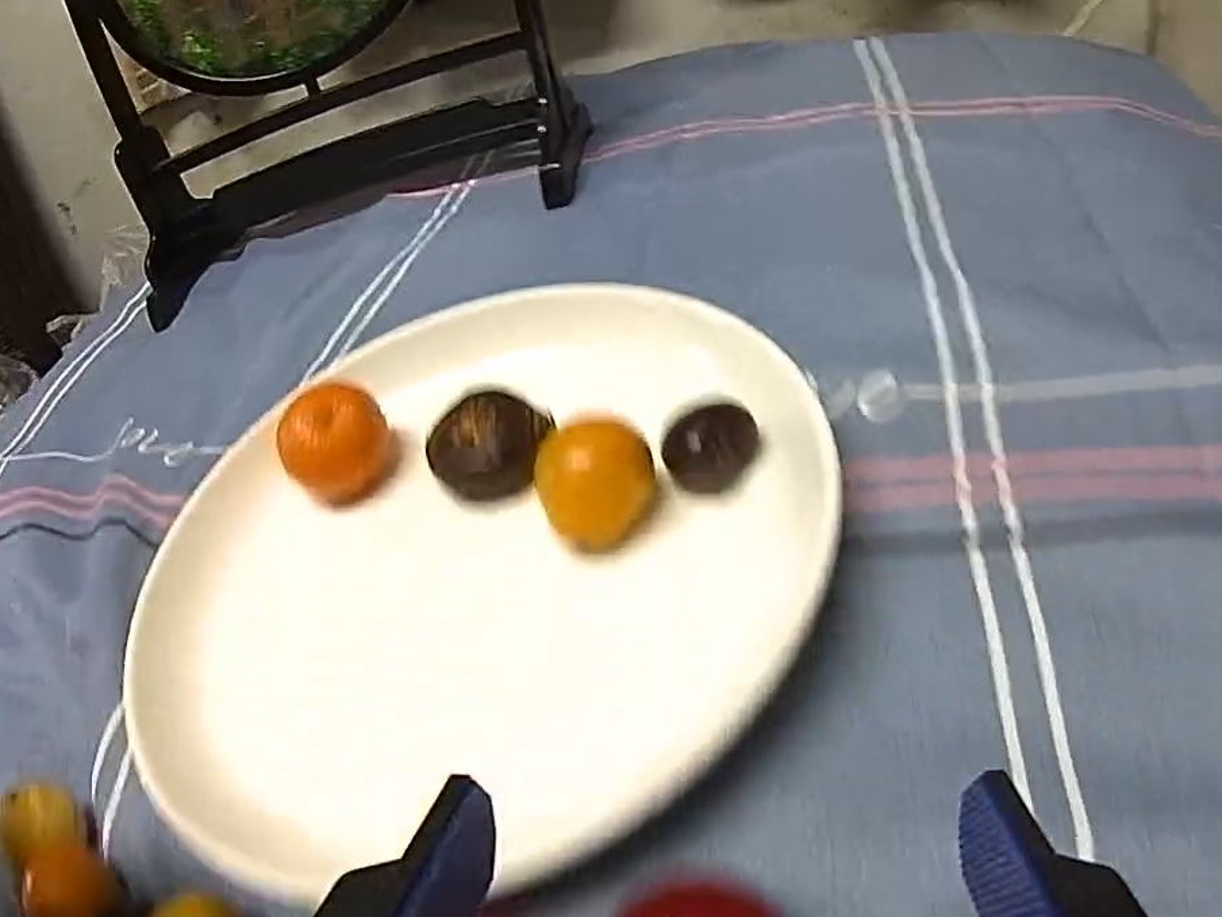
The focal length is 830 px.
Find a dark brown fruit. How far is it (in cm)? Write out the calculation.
Location: (481, 447)
Edges: (463, 501), (508, 391)
Size in pixels = sqrt((508 - 463)**2 + (501 - 391)**2) = 119 px
True size ~ 4.3 cm
Distance from the camera = focal length * true size / size in pixels = 830 * 4.3 / 119 = 30.0 cm
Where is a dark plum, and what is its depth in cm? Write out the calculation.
Location: (709, 442)
Edges: (669, 474), (756, 422)
Size in pixels = sqrt((756 - 669)**2 + (474 - 422)**2) = 101 px
True size ~ 3.3 cm
Distance from the camera = focal length * true size / size in pixels = 830 * 3.3 / 101 = 27.1 cm
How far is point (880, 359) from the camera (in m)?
0.309
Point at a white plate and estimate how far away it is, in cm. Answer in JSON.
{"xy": [365, 691], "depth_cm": 25.0}
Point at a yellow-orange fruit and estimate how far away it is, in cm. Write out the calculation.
Location: (595, 483)
Edges: (571, 422), (624, 542)
Size in pixels = sqrt((624 - 571)**2 + (542 - 422)**2) = 131 px
True size ~ 4.2 cm
Distance from the camera = focal length * true size / size in pixels = 830 * 4.2 / 131 = 26.6 cm
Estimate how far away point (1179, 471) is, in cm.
24.5
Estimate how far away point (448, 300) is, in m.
0.419
